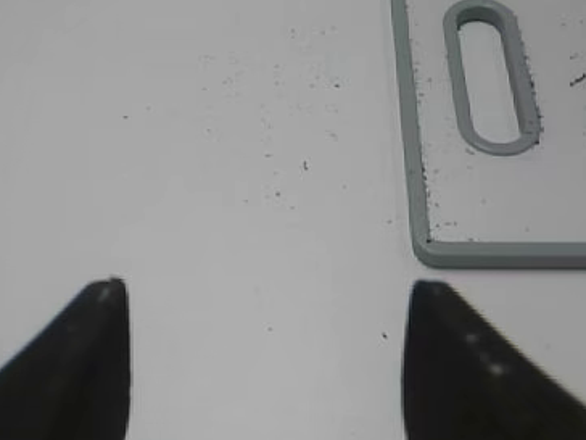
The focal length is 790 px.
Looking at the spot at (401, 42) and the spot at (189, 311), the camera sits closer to the spot at (189, 311).
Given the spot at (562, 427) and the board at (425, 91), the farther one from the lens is the board at (425, 91).
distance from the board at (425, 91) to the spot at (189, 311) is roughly 0.173 m
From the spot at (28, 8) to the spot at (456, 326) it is 0.452 m.
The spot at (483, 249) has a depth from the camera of 0.371 m.
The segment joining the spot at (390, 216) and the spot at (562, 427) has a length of 0.310 m.
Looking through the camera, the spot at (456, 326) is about 0.104 m away.
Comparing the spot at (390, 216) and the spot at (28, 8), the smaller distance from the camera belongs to the spot at (390, 216).
